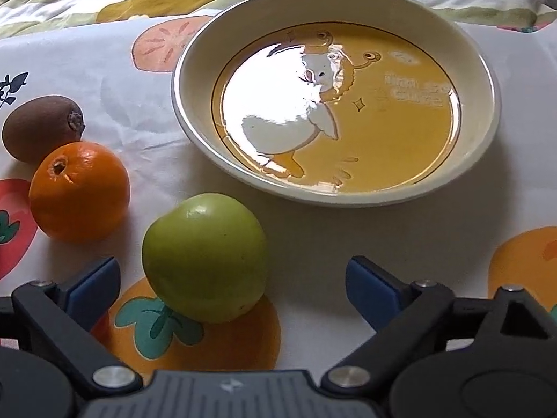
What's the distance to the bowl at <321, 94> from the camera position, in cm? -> The estimated depth of the bowl at <321, 94> from the camera is 25.2cm.
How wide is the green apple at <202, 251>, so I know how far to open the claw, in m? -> The span of the green apple at <202, 251> from edge to edge is 0.054m.
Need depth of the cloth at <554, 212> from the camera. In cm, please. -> The range from the camera to the cloth at <554, 212> is 17.6cm.
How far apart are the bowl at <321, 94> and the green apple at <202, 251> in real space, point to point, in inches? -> Straight-line distance, the bowl at <321, 94> to the green apple at <202, 251>: 5.7in.
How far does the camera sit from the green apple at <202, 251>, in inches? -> The depth of the green apple at <202, 251> is 6.1in.
